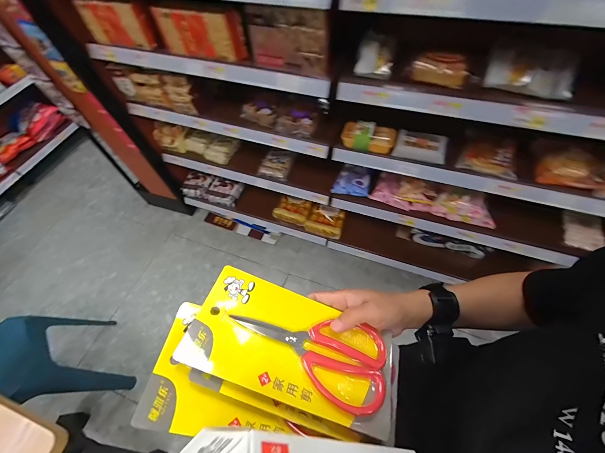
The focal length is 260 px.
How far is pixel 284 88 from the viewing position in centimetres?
76.1

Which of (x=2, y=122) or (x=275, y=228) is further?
(x=2, y=122)

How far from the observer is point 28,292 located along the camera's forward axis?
4.692 ft

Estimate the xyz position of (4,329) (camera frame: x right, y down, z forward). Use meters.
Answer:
(-1.050, 0.365, 0.933)

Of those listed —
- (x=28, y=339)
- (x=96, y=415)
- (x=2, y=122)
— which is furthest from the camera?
(x=2, y=122)

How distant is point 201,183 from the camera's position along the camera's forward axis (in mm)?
1536

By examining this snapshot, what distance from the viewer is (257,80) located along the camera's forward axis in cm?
77.4

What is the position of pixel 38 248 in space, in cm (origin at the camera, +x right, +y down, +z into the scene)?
(-160.1, 13.4, 160.5)

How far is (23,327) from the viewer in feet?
3.12

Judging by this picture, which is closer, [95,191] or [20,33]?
[20,33]

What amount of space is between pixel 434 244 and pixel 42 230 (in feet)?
8.12

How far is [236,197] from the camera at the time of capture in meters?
1.50

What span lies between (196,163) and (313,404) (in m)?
1.27

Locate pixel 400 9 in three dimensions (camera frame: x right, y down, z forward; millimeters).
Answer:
(196, -433, 528)

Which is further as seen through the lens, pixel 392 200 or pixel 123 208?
pixel 123 208

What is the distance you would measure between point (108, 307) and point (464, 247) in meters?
1.82

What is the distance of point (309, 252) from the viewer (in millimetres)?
1485

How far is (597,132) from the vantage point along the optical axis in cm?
55.7

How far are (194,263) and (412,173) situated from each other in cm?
122.8

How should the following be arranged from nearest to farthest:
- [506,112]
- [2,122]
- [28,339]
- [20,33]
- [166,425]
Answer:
[166,425] < [506,112] < [20,33] < [28,339] < [2,122]

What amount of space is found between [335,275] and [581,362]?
46.45 inches

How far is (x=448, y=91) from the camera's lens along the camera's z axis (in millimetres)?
620

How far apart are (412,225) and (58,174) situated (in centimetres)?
235.4
